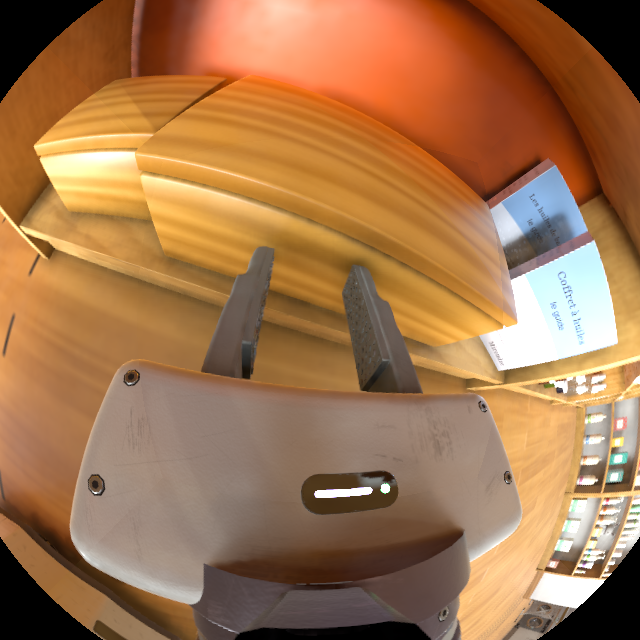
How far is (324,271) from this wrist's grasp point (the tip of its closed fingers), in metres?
0.015

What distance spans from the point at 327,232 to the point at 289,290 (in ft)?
0.266

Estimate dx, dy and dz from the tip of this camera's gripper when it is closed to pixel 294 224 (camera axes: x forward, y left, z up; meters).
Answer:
(-0.027, 0.007, 0.015)

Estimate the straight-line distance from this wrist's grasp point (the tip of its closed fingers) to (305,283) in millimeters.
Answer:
33

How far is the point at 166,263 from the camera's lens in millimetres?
166

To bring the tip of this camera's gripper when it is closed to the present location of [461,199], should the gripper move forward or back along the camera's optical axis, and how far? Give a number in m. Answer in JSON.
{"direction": "forward", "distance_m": 0.030}

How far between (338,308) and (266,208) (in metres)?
0.116

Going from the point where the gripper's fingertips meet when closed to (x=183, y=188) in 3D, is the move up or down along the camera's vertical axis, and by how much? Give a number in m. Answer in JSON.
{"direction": "up", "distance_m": 0.034}

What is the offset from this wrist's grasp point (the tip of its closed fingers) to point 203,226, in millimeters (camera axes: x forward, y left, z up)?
(-17, 67, 23)

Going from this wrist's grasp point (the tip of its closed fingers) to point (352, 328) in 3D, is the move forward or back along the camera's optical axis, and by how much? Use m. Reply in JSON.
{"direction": "back", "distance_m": 0.028}

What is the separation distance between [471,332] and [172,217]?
26.4cm

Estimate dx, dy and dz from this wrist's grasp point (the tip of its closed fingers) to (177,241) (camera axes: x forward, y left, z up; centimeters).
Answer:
(0.2, 9.9, 2.3)

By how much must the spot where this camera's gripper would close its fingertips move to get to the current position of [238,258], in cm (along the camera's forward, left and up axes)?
(1.4, 5.2, 0.9)

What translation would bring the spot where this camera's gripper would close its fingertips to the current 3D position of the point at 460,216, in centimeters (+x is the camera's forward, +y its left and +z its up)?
(1.5, -12.3, 5.1)

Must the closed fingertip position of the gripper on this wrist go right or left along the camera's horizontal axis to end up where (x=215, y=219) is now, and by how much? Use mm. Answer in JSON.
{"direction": "left", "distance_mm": 55}

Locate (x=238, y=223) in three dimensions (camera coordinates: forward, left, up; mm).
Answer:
(120, 46, 55)

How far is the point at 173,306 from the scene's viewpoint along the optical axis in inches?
9.42

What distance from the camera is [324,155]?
11.2 cm

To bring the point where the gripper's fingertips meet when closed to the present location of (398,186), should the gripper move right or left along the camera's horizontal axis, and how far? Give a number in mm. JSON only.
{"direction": "right", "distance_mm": 58}

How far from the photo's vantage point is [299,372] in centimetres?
27.8
